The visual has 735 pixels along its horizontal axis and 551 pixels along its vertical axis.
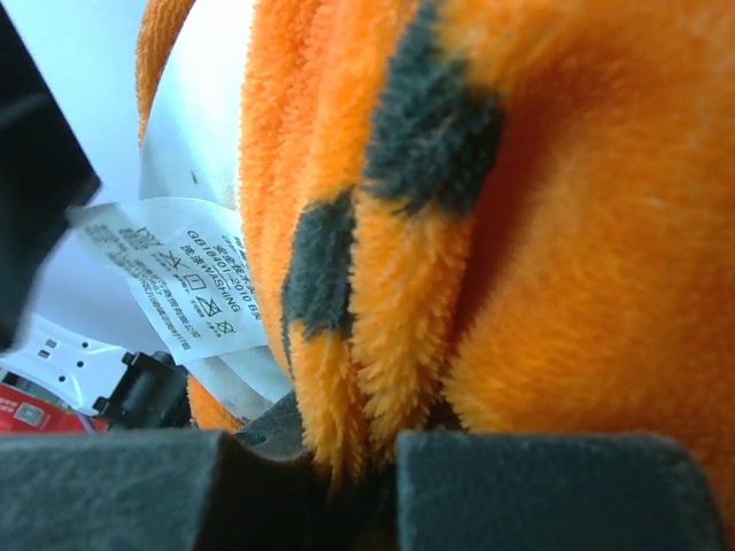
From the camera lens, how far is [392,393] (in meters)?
0.068

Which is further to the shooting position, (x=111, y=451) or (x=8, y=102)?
(x=8, y=102)

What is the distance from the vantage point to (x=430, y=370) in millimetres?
69

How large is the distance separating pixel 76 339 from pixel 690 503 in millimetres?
537

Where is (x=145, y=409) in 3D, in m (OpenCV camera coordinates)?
(-0.214, 0.129, 0.492)

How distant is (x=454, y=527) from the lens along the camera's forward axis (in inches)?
1.15

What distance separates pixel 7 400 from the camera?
75.9 cm

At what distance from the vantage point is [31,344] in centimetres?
45.4

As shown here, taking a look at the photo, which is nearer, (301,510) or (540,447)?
(540,447)

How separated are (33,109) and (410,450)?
136 millimetres

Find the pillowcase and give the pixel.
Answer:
[620,230]

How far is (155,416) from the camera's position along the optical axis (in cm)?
49.7

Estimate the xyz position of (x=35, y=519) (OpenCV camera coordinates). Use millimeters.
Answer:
(-20, 15, 31)

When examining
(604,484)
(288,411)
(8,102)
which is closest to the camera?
(604,484)

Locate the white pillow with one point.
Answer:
(190, 115)

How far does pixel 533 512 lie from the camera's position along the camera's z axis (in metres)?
0.029

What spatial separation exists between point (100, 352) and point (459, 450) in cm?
52.5

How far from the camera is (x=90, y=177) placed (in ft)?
0.449
